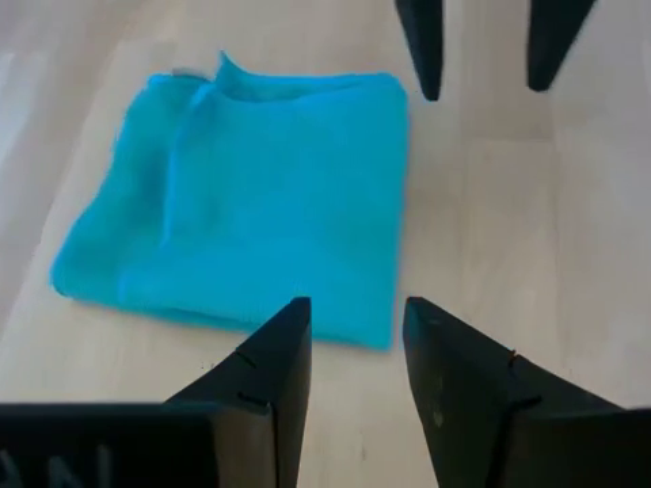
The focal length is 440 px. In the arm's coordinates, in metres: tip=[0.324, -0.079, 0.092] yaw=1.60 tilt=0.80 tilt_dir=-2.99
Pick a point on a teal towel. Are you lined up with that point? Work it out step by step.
Teal towel: pixel (246, 204)
Going straight down, the gripper lands at: (367, 382)
Gap right in the picture ≈ -0.059 m
Gap up in the picture ≈ 0.094 m
Picture right, in the arm's axes = (cos(yaw), sin(yaw)) = (cos(1.60), sin(1.60)) = (-0.029, 1.000)
Picture up, in the arm's axes = (-sin(yaw), cos(yaw)) = (-1.000, -0.029)
Move = gap right × picture right + gap up × picture up = -0.059 × (-0.029, 1.000) + 0.094 × (-1.000, -0.029) = (-0.092, -0.062) m
Target = tip + move = (0.324, -0.079) + (-0.092, -0.062) = (0.232, -0.141) m
Length of the move = √((-0.092)² + (-0.062)²) = 0.111 m
Lined up (within 0.02 m)? 0.111 ≥ 0.02, so no
